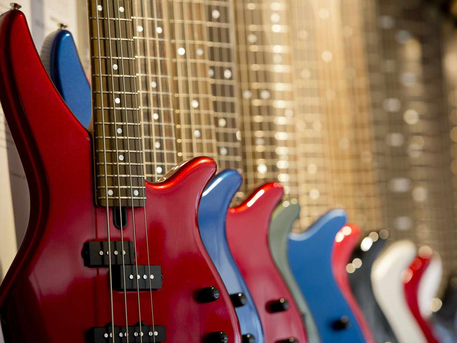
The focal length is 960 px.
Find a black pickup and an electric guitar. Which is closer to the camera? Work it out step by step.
Black pickup: pixel (102, 252), depth ≈ 85.3 cm
Electric guitar: pixel (68, 72), depth ≈ 99.0 cm
Comparison: 85.3 < 99.0
Closer to the camera: black pickup
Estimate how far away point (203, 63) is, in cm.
119.6
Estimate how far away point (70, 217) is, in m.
0.85
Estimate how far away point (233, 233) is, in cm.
104.9
